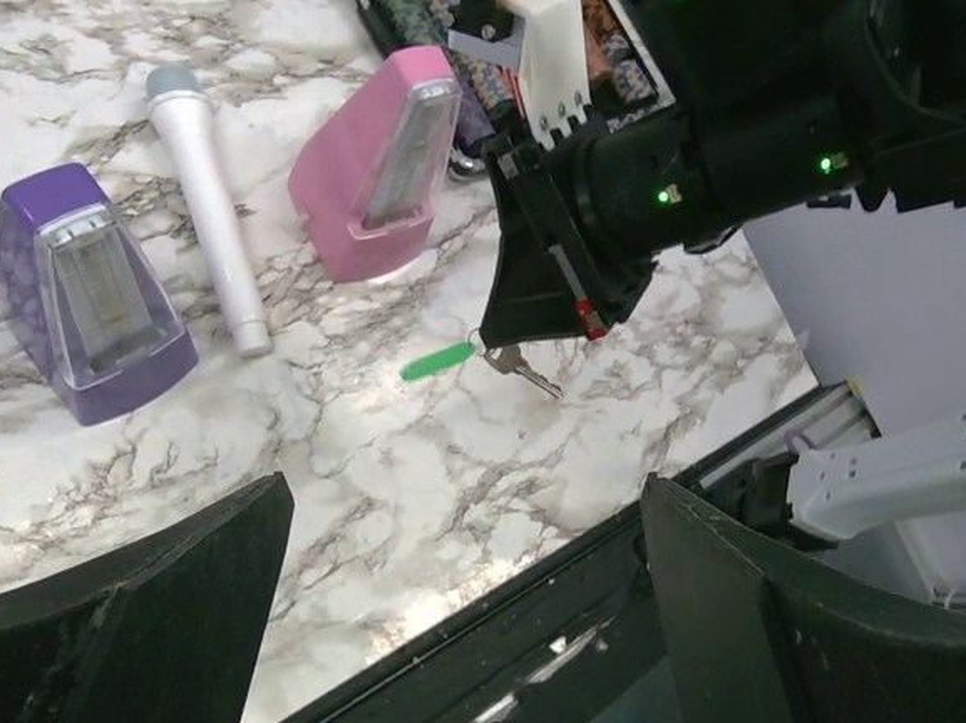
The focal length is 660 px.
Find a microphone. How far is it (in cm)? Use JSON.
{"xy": [203, 186], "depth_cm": 50.1}
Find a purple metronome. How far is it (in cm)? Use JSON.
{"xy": [97, 292], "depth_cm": 35.2}
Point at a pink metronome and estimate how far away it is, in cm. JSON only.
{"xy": [380, 168], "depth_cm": 46.3}
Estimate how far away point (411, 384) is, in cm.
57.5
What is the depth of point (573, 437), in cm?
63.4
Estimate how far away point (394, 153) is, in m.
0.451
